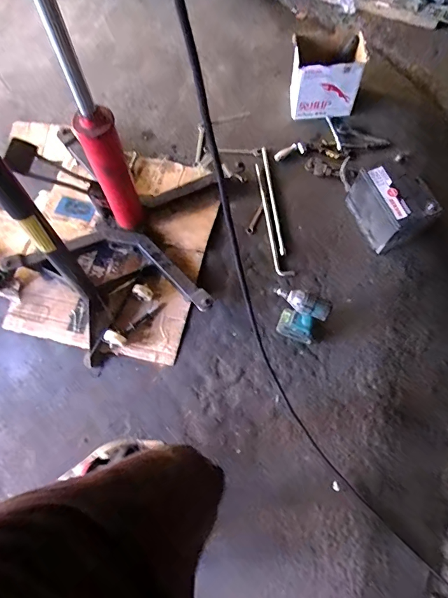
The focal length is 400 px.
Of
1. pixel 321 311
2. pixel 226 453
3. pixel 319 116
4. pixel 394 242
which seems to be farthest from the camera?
pixel 319 116

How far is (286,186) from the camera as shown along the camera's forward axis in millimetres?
1685

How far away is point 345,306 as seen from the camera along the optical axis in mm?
1484

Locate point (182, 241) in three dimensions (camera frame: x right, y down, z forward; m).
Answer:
(-0.164, -0.229, 1.607)

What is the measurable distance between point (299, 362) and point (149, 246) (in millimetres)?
699

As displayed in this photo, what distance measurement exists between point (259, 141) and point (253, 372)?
110.8 cm

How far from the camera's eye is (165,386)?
1396mm

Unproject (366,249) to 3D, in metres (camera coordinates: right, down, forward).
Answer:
(0.551, -0.191, 1.564)

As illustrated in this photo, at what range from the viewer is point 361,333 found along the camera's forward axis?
1440 mm

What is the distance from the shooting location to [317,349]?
1.423 meters

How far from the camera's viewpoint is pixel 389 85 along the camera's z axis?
202.2cm

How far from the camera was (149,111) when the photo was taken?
1930 mm

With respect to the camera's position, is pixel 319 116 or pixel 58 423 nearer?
pixel 58 423

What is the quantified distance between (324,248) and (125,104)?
4.097ft

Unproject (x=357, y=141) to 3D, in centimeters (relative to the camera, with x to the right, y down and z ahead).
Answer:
(57.2, -67.4, 173.8)

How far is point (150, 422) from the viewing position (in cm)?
136.2

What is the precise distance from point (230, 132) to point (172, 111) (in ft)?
0.955

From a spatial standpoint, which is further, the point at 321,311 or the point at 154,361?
the point at 154,361

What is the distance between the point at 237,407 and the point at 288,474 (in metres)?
0.261

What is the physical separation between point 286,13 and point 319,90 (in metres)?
0.832

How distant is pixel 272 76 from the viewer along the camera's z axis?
191.7 centimetres

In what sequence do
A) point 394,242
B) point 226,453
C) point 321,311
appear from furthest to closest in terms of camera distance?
point 394,242
point 226,453
point 321,311

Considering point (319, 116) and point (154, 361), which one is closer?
point (154, 361)
